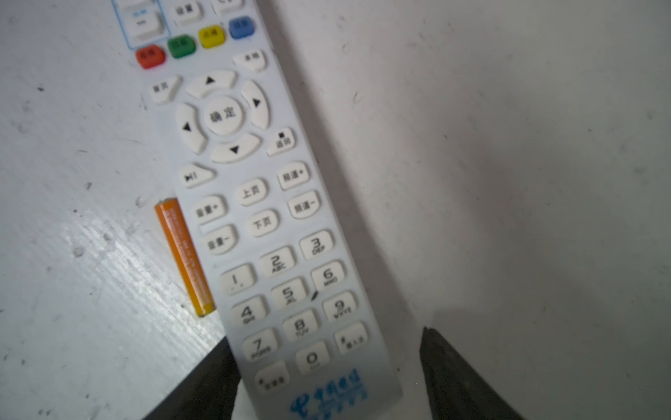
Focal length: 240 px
For the white remote control to get to the battery, it must be dragged across the image to the left.
Considering only the image's vertical axis, the way the white remote control lies from the battery is down.
